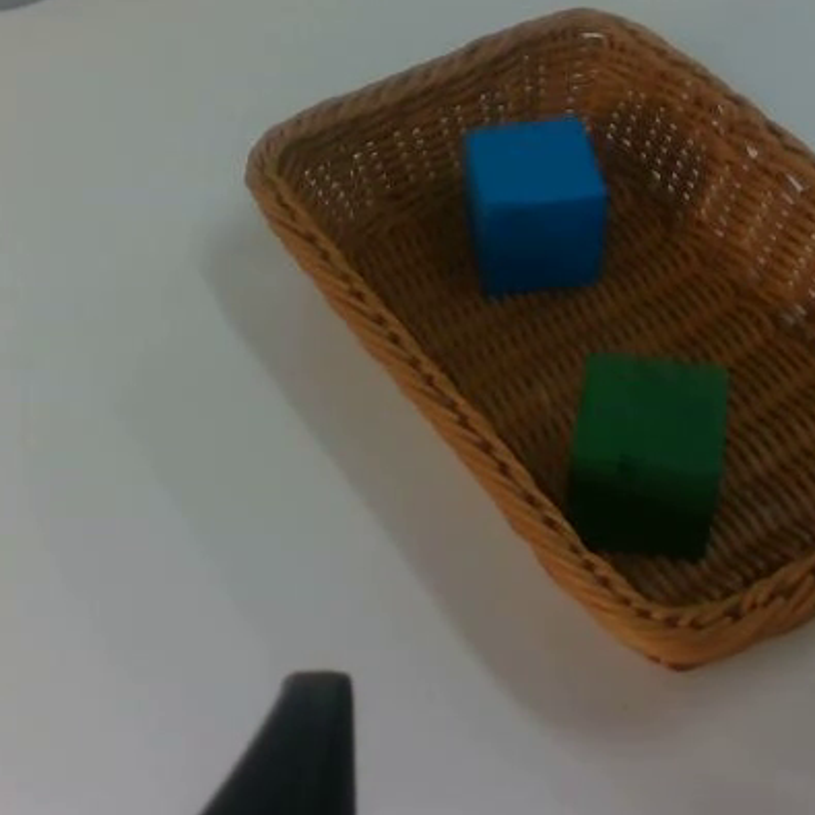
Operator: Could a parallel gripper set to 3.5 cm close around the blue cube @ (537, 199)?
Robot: No.
